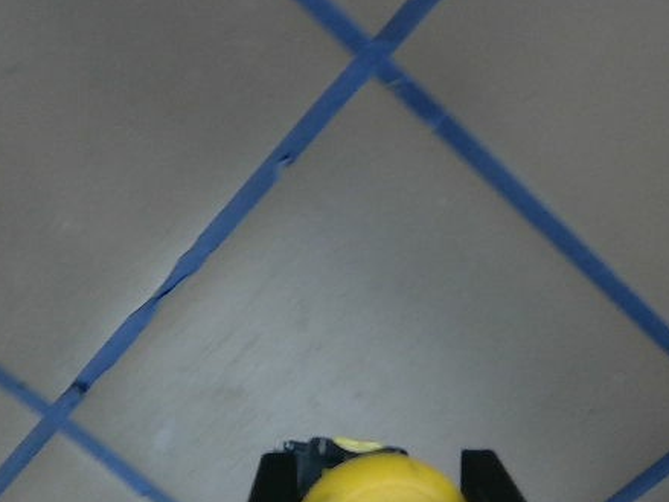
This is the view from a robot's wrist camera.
Query: what is distance of the spot at pixel column 185, row 304 to the camera
Result: 34.3 cm
Query: What's the spatial distance between the spot at pixel column 352, row 399 and the spot at pixel column 419, row 258?
Result: 8.1 cm
Query: How far is the spot at pixel column 198, row 229 from me, looking through this camera?
Result: 33.0 cm
Query: From where this photo was taken, how far away is the spot at pixel column 48, row 374?
Result: 36.0 cm
Query: At what distance from the camera does the spot at pixel column 412, row 249 appear?
Result: 32.7 cm
Query: does the camera sit more than 60 cm from the spot at pixel column 413, row 222
Answer yes or no.
Result: no
